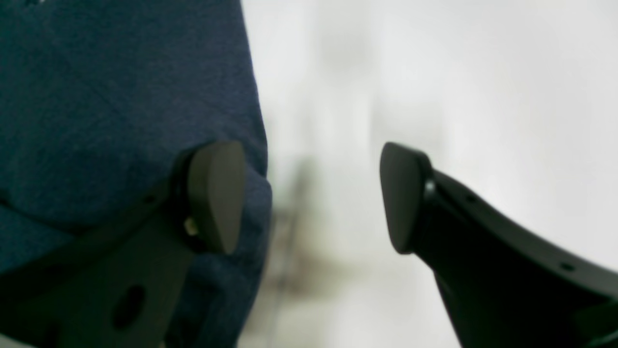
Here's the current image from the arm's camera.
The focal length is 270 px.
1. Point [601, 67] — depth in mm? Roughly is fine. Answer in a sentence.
Its depth is about 200 millimeters.
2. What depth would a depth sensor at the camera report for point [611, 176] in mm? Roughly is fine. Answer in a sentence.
Point [611, 176] sits about 193 millimeters away.
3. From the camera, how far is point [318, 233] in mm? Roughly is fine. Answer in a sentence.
Point [318, 233] sits about 187 millimeters away.
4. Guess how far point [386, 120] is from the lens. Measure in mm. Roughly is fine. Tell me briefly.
About 196 millimeters.
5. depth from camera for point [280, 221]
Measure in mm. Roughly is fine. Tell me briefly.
About 189 millimeters.
